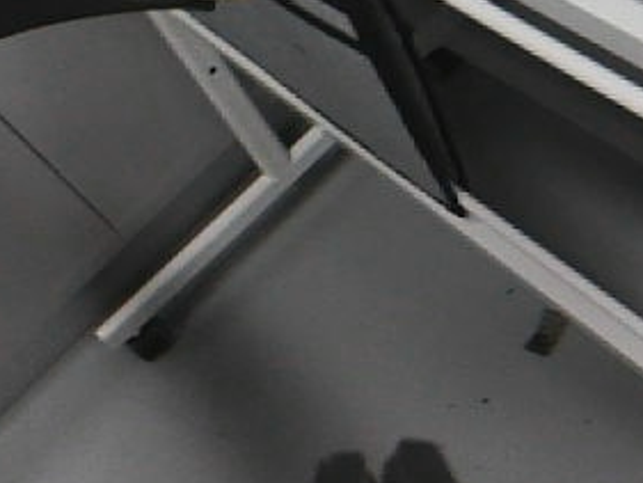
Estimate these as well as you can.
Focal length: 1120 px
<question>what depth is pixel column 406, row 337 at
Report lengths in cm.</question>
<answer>124.1 cm</answer>
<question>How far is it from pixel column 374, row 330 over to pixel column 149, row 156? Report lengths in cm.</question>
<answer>31.6 cm</answer>
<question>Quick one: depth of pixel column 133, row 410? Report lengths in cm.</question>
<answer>132.7 cm</answer>
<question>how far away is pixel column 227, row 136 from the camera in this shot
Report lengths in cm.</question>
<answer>129.7 cm</answer>
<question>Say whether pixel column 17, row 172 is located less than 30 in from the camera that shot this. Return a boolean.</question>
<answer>False</answer>
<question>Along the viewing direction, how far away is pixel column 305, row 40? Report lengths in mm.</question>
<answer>724 mm</answer>
